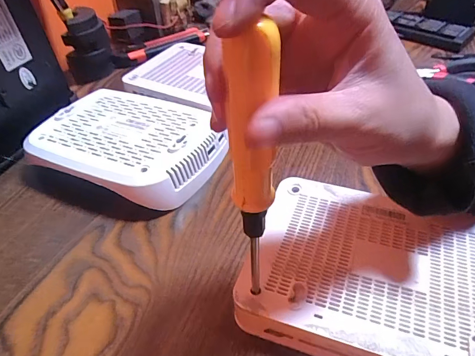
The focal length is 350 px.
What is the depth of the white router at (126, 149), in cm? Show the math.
Edges: (49, 117), (210, 177)
Actual size ≈ 16.9 cm
Size in the image = √((210 − 49)² + (177 − 117)²) = 172 px
Distance from the camera = focal length × actual size ÷ size in the image = 350 × 16.9 ÷ 172 = 34.4 cm
